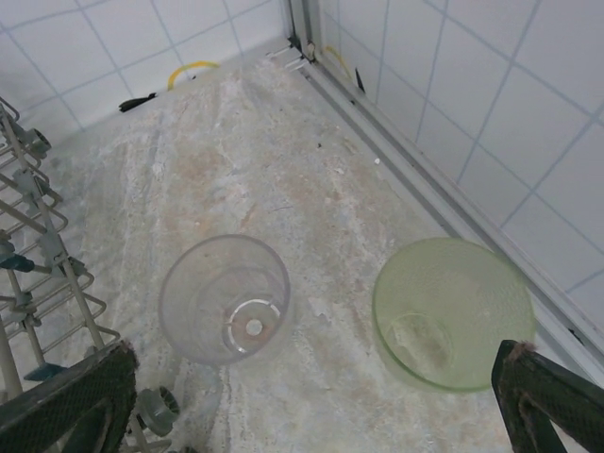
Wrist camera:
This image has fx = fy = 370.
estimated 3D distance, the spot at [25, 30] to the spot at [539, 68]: 46 centimetres
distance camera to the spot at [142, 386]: 29 centimetres
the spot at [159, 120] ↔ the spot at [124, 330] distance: 25 centimetres
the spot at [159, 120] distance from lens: 44 centimetres
